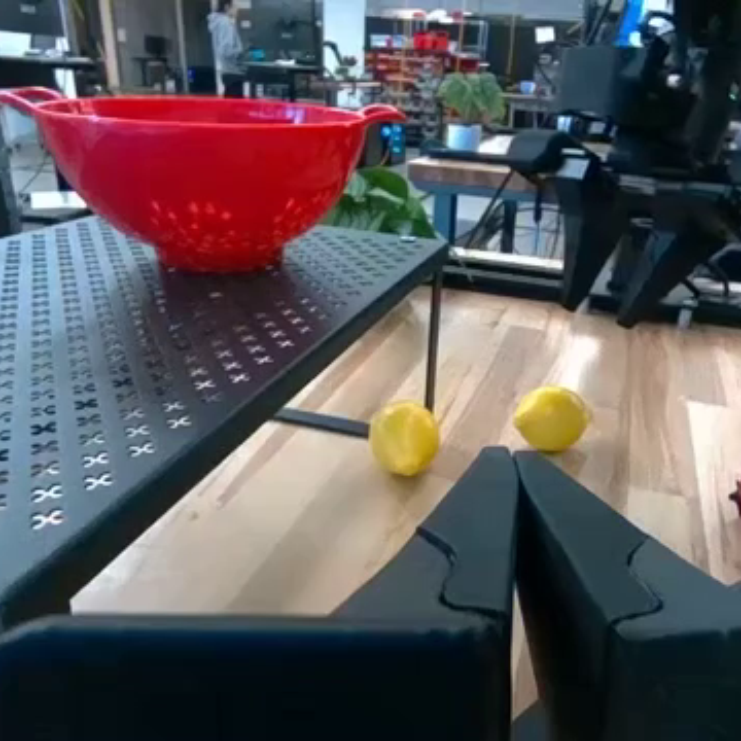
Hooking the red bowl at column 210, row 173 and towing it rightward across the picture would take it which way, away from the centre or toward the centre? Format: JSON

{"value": "toward the centre"}

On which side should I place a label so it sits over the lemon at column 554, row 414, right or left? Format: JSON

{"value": "right"}

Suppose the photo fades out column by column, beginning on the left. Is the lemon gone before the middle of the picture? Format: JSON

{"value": "no"}

